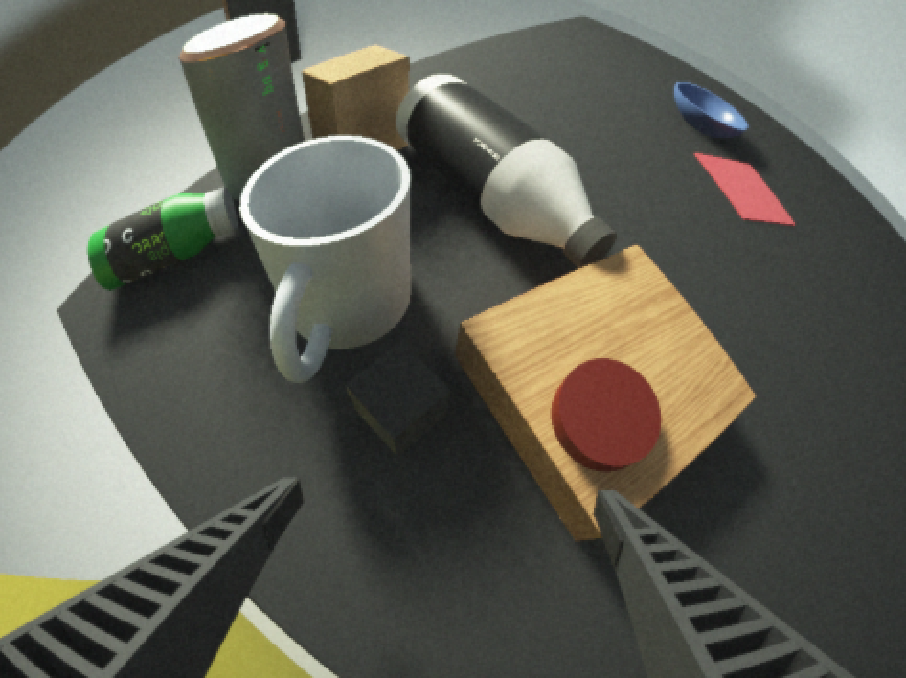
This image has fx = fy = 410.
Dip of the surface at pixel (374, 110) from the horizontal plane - 90°
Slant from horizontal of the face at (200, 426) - 0°
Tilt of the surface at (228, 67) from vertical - 0°
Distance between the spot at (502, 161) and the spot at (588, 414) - 14 cm
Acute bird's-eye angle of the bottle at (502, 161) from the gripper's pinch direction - 52°
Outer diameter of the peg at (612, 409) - 5 cm
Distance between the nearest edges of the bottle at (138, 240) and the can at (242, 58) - 1 cm
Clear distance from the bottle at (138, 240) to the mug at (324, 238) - 5 cm
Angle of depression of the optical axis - 60°
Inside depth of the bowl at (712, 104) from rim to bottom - 3 cm
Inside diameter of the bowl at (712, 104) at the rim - 9 cm
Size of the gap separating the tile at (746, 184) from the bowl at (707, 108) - 3 cm
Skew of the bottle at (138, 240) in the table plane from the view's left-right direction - 20°
